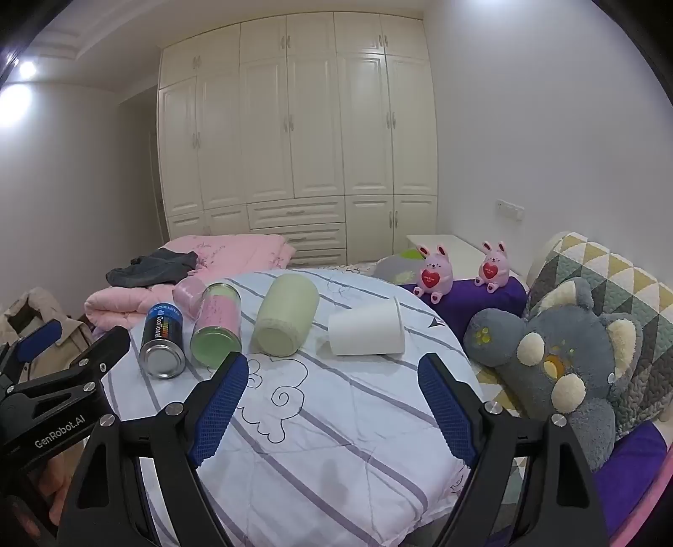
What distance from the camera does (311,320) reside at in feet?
1.155

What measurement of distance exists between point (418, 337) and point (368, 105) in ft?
6.500

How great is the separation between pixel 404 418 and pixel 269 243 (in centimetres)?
140.5

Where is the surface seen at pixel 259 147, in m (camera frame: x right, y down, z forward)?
(-0.565, -1.094, 1.750)

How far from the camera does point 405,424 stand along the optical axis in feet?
0.709

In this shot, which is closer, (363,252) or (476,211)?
(476,211)

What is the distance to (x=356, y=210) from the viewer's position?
78.78 inches

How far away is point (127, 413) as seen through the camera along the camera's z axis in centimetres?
20.9

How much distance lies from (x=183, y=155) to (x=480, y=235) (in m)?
2.323

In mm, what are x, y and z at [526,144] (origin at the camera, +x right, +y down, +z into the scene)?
(906, -675, 812)

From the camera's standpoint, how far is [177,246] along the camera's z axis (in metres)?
1.385

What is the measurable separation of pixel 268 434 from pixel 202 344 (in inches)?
5.43

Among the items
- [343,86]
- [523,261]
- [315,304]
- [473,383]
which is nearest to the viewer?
[473,383]

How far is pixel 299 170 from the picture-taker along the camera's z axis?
185.0 centimetres

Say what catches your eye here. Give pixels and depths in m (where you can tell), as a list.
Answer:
- grey plush [560, 358]
- pink container [189, 294]: 0.386 m
- pale green cup [286, 320]: 0.309 m

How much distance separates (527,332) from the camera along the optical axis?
1.852 feet

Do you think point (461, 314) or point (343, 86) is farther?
point (343, 86)

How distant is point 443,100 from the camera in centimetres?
147.0
